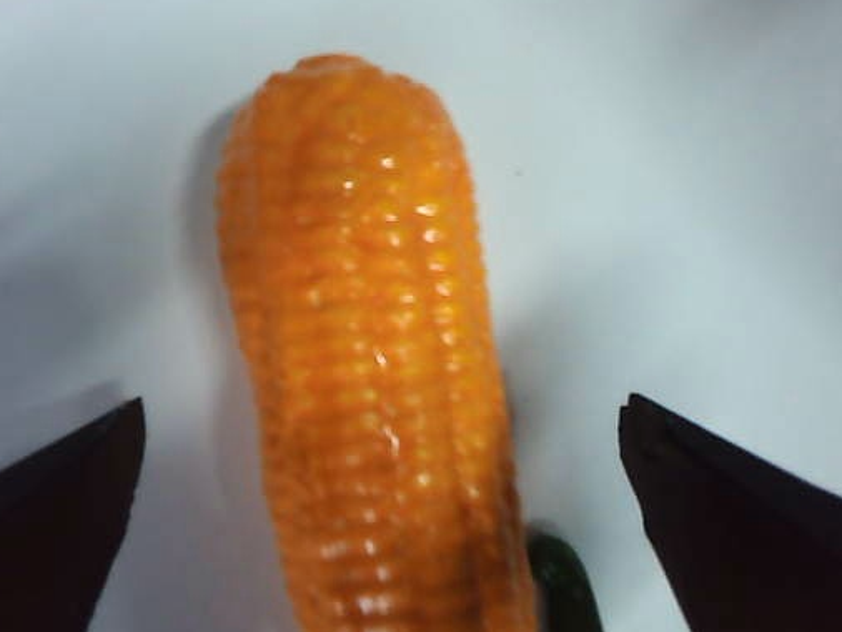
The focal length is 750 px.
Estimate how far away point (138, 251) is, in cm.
17.1
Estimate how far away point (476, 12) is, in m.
0.191
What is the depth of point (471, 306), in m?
0.137
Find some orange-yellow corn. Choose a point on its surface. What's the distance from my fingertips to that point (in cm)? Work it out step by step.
Where the fingertips would meet: at (385, 423), depth ~ 13.3 cm
Orange-yellow corn: at (351, 261), depth ~ 12.9 cm
Forward = object depth - fingertip depth = 12.9 - 13.3 = -0.4 cm
Right of the fingertips ~ -0.6 cm
Down from the fingertips ~ -2.8 cm
Straight-line distance = sqrt(forward**2 + right**2 + down**2) = sqrt((-0.4)**2 + (-0.6)**2 + (-2.8)**2) = 2.9 cm
